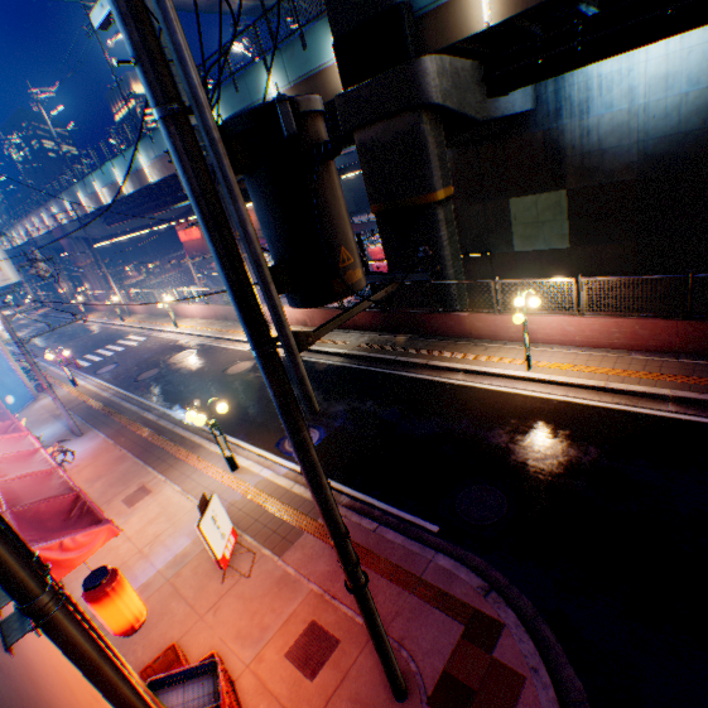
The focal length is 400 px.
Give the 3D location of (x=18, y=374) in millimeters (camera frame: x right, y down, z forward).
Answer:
(-17280, 1037, 21385)

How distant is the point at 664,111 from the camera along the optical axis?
1649 cm

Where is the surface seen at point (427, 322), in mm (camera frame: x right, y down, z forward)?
(2882, -1235, 15711)

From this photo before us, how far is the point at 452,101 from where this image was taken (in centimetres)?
1405

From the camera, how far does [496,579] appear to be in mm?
6881

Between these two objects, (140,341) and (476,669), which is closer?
(476,669)

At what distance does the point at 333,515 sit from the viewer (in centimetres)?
420

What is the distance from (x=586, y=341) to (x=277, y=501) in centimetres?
998

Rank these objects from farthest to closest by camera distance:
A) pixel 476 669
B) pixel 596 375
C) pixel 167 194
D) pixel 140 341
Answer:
pixel 167 194, pixel 140 341, pixel 596 375, pixel 476 669

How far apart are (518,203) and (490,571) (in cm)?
2043

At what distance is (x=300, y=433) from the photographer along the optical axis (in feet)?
12.4

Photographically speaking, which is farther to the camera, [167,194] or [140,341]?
[167,194]

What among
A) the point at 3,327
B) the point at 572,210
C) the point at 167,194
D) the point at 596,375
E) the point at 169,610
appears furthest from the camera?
the point at 3,327

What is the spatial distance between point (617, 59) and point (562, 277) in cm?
995

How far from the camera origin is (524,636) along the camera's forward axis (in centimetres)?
584

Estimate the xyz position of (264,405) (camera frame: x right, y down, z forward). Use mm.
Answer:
(-3274, 1900, 14974)

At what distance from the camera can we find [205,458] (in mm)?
12454

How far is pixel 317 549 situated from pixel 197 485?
474cm

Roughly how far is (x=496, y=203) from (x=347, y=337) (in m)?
12.4

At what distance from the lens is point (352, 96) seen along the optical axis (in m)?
14.8

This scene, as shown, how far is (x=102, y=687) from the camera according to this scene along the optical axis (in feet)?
11.2

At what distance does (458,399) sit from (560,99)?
16.3 meters

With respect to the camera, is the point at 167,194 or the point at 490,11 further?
the point at 167,194
